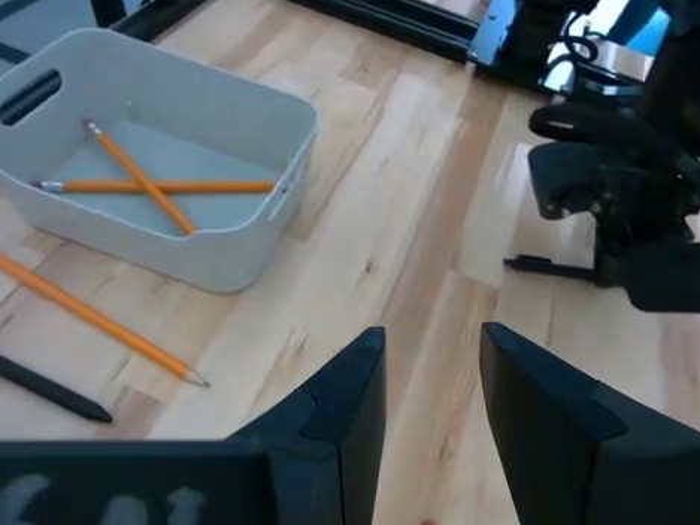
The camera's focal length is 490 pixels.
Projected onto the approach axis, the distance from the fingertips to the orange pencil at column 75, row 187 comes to 25.6 centimetres.
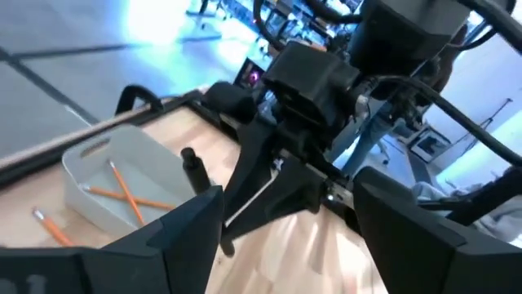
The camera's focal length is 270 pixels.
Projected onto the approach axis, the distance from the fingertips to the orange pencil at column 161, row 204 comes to 29.3 centimetres.
